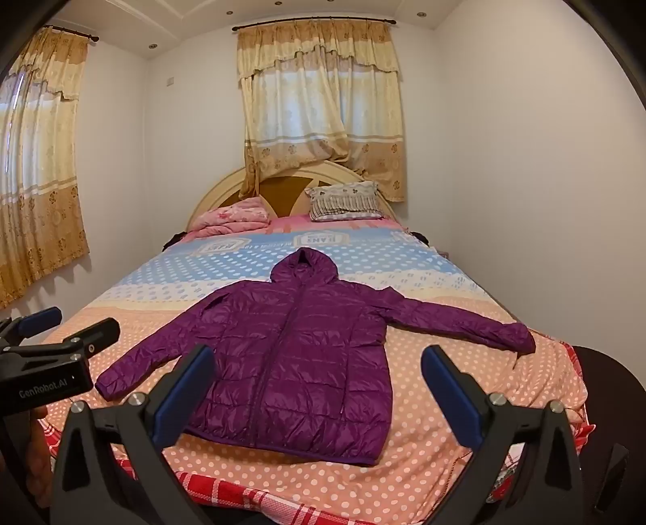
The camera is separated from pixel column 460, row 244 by 1.9 m.
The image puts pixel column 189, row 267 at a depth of 1.0 m.
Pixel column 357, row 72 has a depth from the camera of 1.6 m.
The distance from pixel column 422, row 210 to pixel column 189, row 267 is 1.9 m.
